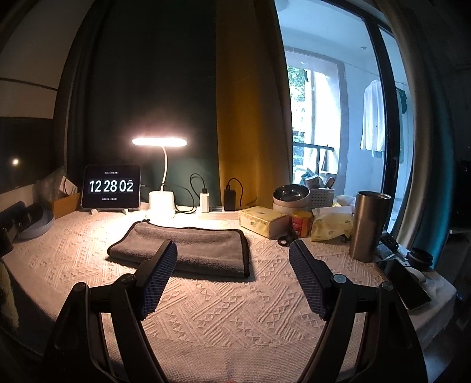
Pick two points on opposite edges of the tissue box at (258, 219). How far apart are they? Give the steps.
Actual size ≈ 15.1 cm
Edges: (238, 212), (287, 230)
Size in pixels = √((287 − 238)² + (230 − 212)²) = 52 px
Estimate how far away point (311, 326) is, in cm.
18.3
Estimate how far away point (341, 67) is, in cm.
173.4
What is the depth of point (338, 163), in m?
2.10
